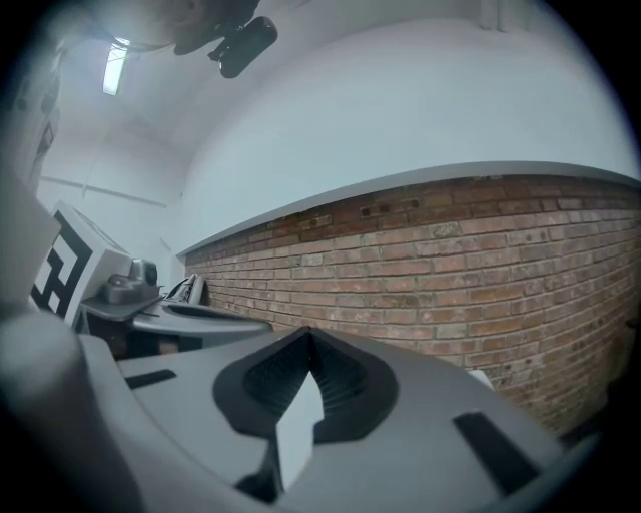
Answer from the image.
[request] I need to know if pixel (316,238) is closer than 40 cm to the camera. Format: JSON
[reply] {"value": false}
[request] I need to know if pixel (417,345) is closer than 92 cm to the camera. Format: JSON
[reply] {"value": true}
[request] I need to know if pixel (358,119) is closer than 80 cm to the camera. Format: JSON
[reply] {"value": true}
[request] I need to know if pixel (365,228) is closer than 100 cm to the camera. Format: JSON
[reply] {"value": true}
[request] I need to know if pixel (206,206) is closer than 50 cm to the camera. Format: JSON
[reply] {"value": false}
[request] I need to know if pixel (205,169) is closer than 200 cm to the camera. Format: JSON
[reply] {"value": true}
